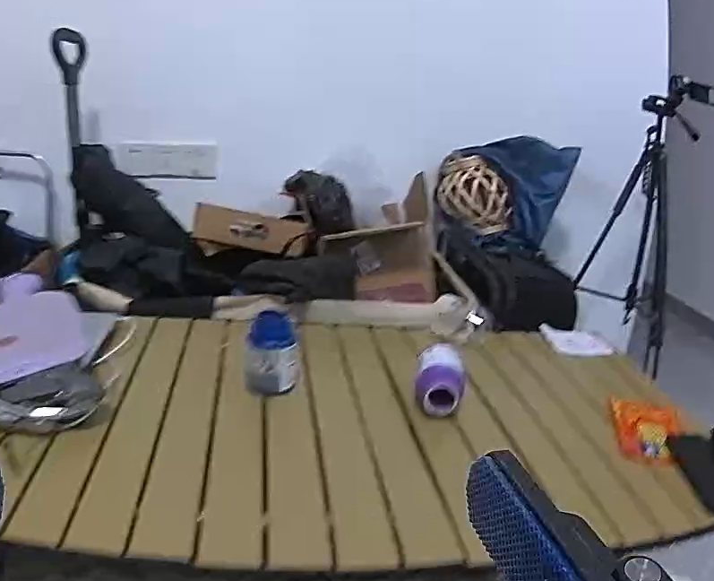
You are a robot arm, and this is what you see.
Distance between point 106,22 and point 37,188 please
Give it in mm.

approx. 475mm

What's the 3D distance point 274,403 to point 570,498? Give it in mm.

approx. 372mm

What is the distance between point 133,284 and point 116,212, measured point to point? Give it in mm.

approx. 227mm

Which lies at a shorter distance from the camera: point 106,22 or point 570,498?

point 570,498

Which of point 274,403 and point 116,212 is at the front, depth-wise?

point 274,403

Which of point 133,284 and point 230,525 is at the front, depth-wise?

point 230,525

How far back from the lens is point 37,188? Give it in mm.

approx. 1245mm

